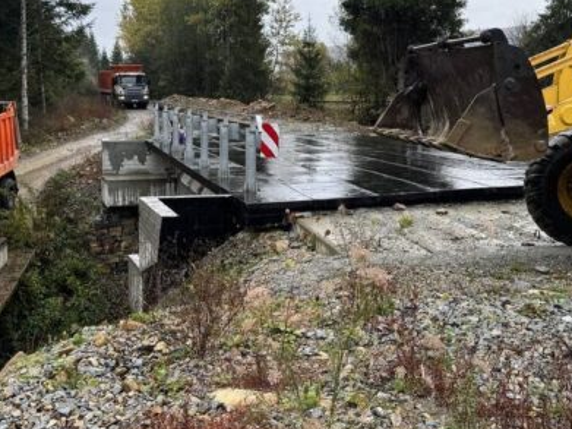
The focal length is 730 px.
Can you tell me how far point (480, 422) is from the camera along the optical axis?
4.09 meters

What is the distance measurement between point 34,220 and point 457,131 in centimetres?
1114

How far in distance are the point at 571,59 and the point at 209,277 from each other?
4084 mm

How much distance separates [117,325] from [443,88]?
397 cm

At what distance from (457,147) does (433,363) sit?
265cm

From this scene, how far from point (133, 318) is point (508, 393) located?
3674mm

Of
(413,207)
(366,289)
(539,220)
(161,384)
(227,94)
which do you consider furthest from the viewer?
(227,94)

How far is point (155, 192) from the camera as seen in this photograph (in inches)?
664

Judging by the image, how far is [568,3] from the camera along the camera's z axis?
31.2m

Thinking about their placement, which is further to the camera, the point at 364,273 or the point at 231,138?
the point at 231,138

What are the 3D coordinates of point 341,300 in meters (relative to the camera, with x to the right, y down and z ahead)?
(0.48, 0.74, 6.35)

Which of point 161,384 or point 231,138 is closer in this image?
point 161,384

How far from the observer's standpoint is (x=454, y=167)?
44.4 feet

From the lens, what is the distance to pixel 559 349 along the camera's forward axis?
4.92 metres

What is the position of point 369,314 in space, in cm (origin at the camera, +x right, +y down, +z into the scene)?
(67, 79, 593)

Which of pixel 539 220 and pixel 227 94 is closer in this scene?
pixel 539 220

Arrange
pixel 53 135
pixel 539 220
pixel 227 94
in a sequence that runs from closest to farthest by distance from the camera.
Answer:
pixel 539 220 → pixel 53 135 → pixel 227 94

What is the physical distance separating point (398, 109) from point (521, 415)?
4.56 metres

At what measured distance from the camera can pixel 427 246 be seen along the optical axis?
8.48 meters

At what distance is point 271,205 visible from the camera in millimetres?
9732

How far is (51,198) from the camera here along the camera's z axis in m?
18.3

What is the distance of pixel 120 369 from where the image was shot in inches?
217

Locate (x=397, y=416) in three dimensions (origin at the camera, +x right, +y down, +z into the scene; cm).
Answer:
(64, 115, 426)
